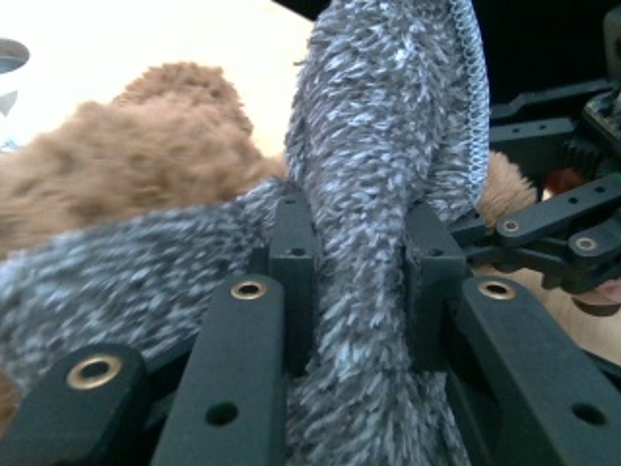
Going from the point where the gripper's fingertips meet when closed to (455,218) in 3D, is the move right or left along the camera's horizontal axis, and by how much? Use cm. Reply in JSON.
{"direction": "right", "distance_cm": 3.4}

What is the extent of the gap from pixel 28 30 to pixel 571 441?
1.375 feet

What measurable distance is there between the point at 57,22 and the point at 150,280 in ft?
1.154

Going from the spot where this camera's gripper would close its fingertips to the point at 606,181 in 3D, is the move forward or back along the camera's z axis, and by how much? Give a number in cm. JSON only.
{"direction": "forward", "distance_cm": 3.7}

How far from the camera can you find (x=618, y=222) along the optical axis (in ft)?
0.440

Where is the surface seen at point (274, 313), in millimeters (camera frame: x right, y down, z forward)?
(-6, 13, 70)

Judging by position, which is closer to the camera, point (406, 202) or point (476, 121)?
point (406, 202)

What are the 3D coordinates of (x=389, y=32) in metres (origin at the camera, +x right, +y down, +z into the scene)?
(0.020, -0.052, 0.109)

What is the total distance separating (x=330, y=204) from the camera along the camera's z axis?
0.097m

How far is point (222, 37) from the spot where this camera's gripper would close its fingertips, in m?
0.318

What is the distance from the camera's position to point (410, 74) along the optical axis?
0.350ft

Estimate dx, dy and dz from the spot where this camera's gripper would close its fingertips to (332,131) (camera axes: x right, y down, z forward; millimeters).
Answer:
(-2, -20, -6)

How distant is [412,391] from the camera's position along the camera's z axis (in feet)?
0.278

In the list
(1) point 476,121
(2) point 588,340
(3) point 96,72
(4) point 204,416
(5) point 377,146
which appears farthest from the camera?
(3) point 96,72

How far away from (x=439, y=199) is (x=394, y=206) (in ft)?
0.086

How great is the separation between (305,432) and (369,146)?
63 millimetres

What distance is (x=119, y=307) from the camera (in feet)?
0.298

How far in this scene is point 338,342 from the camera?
8.5 cm

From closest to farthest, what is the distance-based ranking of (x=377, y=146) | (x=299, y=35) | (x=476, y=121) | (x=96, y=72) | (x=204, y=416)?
1. (x=204, y=416)
2. (x=377, y=146)
3. (x=476, y=121)
4. (x=96, y=72)
5. (x=299, y=35)

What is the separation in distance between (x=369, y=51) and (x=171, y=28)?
0.317 m

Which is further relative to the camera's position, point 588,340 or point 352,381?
point 588,340

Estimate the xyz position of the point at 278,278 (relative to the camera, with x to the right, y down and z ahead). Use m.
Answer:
(-0.006, 0.009, 0.084)

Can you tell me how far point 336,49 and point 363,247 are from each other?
0.054m

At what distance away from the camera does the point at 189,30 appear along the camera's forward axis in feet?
1.200

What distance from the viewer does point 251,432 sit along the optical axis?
0.049 m

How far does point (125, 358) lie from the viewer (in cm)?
6.5

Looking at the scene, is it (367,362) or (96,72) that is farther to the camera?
(96,72)
